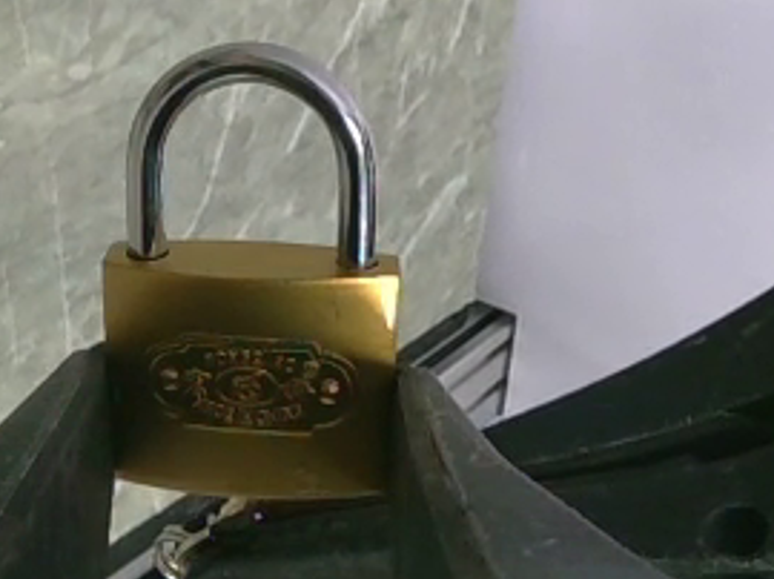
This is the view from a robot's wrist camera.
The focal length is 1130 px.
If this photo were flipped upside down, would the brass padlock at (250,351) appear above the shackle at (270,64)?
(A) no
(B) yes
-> B
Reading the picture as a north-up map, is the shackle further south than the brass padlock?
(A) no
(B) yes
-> A
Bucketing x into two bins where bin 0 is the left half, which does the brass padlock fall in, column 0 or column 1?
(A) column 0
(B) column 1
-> A
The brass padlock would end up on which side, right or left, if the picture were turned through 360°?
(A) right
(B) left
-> B
